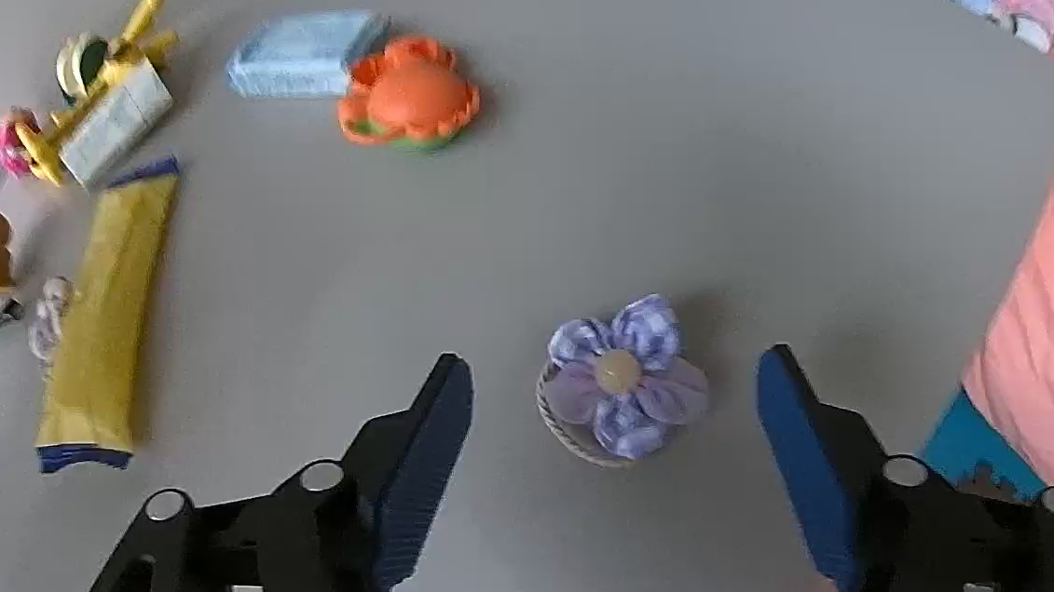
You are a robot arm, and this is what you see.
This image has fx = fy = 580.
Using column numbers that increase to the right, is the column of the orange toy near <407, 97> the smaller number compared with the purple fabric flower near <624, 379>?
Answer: yes
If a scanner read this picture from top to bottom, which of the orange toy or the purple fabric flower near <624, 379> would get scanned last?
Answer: the purple fabric flower
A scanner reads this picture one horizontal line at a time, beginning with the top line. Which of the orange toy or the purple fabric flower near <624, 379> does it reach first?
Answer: the orange toy
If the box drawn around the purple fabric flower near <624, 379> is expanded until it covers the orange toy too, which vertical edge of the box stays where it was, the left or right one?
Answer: right
